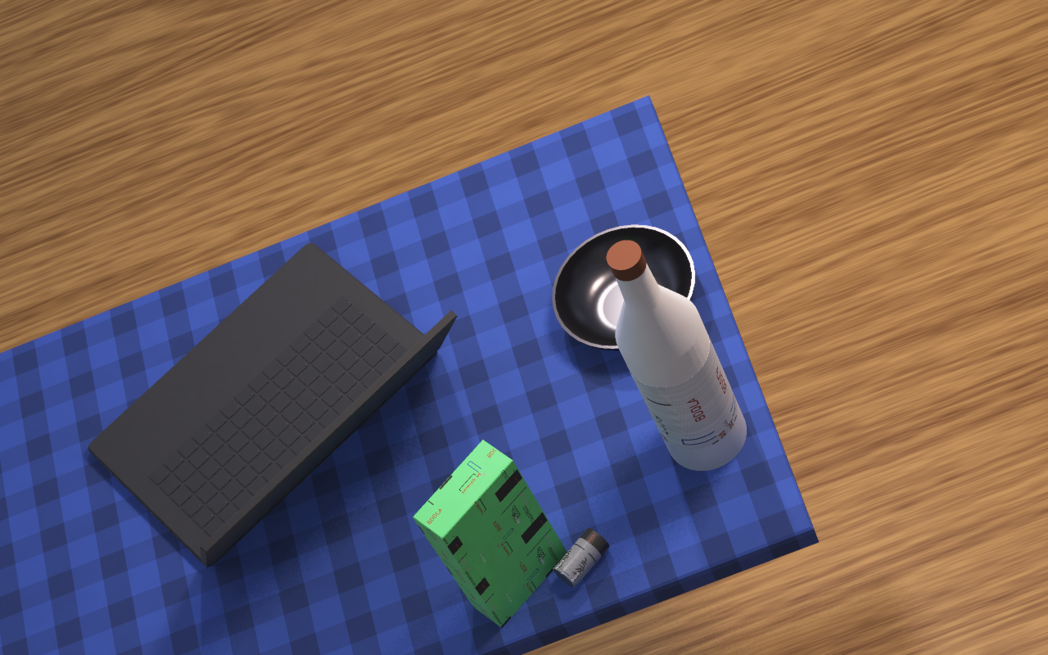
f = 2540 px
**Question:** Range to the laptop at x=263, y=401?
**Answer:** 2.51 m

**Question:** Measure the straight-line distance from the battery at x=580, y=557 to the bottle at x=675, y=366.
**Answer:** 0.22 m

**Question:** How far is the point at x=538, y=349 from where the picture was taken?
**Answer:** 2.46 m

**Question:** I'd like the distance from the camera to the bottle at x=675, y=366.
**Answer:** 2.19 m

